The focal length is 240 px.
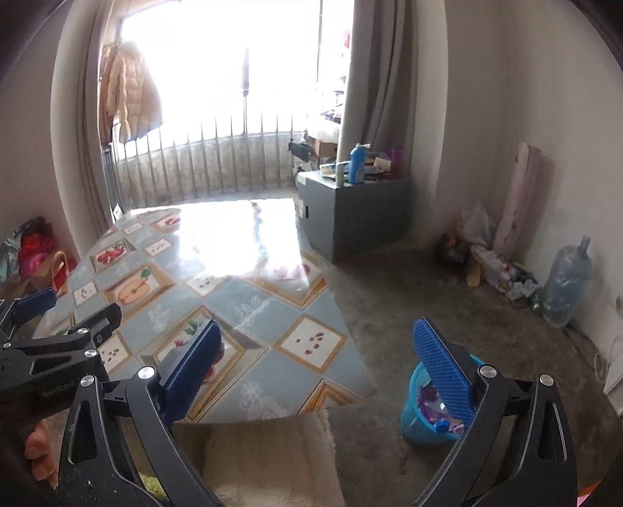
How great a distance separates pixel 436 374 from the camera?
8.4cm

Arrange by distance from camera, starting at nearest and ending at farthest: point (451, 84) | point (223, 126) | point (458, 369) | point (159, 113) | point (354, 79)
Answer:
point (458, 369)
point (451, 84)
point (354, 79)
point (159, 113)
point (223, 126)

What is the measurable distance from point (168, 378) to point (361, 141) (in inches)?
61.44

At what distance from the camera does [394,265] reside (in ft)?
3.766

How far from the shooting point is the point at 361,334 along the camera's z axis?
0.779m

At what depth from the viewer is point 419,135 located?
1.188 metres

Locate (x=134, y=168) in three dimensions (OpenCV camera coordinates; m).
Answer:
(-1.887, -0.909, 1.804)

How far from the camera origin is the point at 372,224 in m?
1.261

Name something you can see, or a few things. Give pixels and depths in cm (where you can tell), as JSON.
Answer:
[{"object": "bottle", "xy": [442, 427], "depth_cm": 33.2}, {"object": "blue basket", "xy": [415, 423]}]

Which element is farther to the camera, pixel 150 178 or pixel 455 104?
pixel 150 178

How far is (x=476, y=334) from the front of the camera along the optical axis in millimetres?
739

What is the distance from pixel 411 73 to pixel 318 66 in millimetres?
1249

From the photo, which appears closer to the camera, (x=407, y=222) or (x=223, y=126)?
(x=407, y=222)

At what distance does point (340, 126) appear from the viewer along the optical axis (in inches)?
51.03

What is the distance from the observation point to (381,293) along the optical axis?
3.175 feet

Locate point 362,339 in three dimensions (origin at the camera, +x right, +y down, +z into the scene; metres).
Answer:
(0.147, 0.272, 0.759)

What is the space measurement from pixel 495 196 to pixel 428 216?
583mm

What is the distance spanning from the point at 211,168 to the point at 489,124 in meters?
2.391
